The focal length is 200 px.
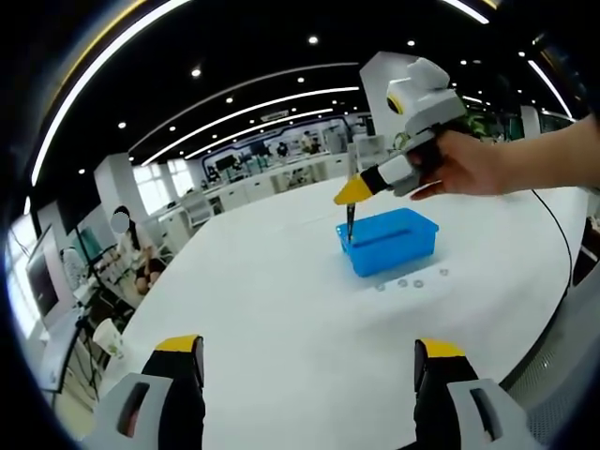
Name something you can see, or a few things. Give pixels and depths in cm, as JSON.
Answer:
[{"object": "washers", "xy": [402, 282], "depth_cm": 27.9}]

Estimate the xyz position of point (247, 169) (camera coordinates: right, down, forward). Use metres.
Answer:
(-1.744, -2.034, 4.860)

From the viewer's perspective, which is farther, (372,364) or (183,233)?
(183,233)

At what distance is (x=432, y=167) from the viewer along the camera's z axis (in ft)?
0.528

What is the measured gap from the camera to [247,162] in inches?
189.24

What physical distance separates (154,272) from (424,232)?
2.075 m

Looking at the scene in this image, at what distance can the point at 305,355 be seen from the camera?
21.5 cm

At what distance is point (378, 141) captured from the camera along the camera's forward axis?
8.125ft

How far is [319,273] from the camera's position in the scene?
359mm

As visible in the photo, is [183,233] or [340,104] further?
[340,104]

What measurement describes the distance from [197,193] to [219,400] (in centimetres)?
294.5

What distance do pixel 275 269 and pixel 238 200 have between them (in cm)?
247.6

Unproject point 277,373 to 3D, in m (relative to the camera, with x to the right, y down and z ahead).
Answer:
(-0.040, 0.153, 0.198)

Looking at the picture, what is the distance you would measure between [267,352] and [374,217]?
0.313m

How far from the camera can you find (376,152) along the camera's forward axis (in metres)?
2.525

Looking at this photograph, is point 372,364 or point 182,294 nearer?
point 372,364

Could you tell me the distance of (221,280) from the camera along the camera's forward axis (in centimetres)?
41.6

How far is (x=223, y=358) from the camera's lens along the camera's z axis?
0.227 m
